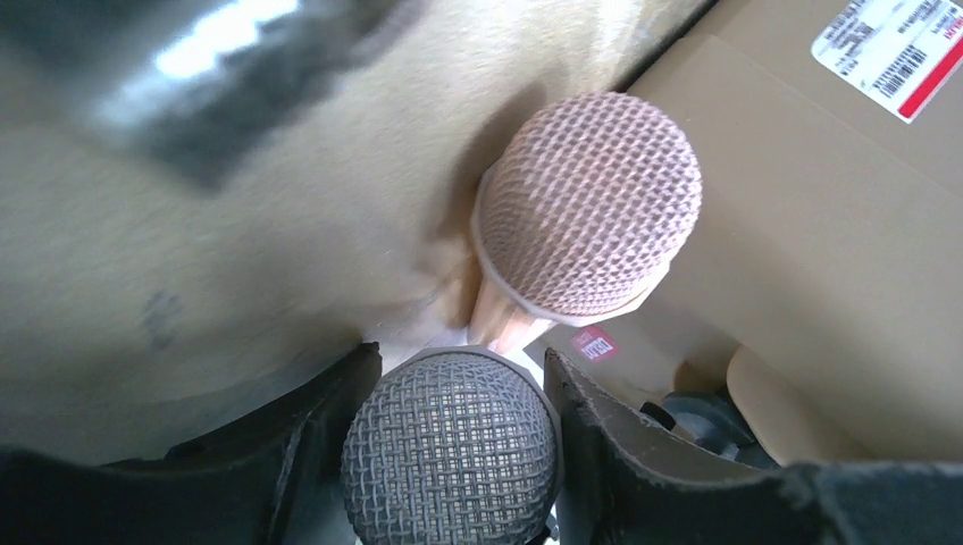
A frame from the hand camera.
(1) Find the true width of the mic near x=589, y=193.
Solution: 2.0 inches
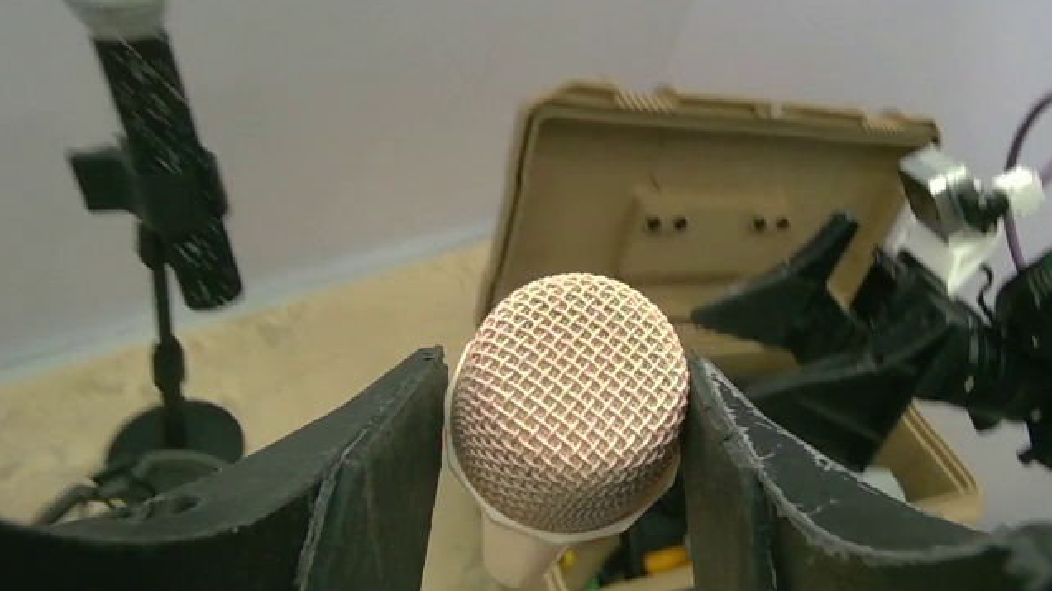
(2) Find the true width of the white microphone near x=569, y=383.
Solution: 1.9 inches
